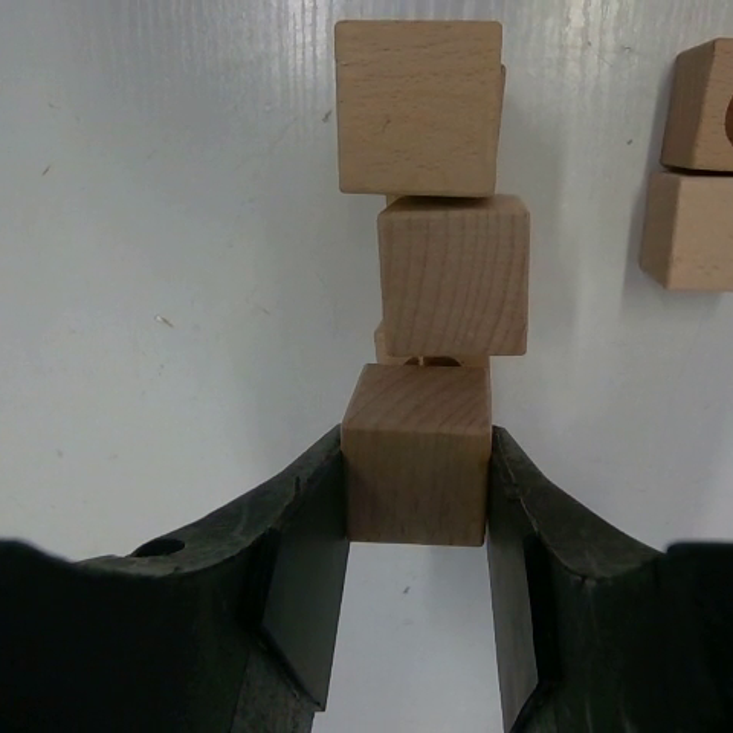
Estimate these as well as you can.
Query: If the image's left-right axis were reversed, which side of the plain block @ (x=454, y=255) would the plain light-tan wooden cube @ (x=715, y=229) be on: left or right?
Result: left
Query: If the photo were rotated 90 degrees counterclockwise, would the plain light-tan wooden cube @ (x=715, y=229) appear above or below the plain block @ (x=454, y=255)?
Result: above
